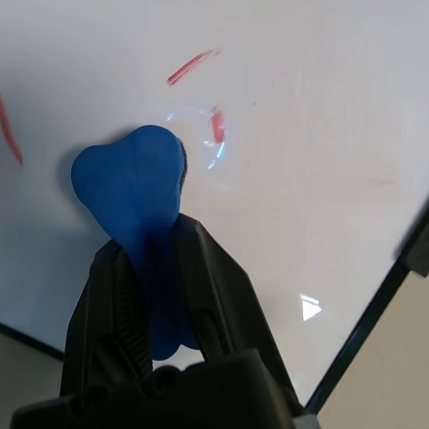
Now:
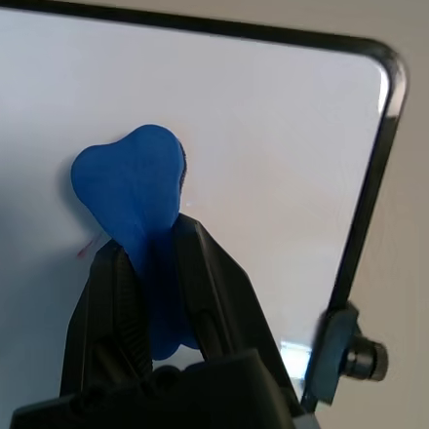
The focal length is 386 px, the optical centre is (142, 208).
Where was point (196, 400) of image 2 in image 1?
on the gripper
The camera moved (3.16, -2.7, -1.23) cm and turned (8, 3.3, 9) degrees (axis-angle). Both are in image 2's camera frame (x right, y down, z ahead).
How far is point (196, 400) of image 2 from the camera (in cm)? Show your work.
Same point in image 1: it moves with the camera, so can't triangulate
Depth by eye ≈ 6.3 cm
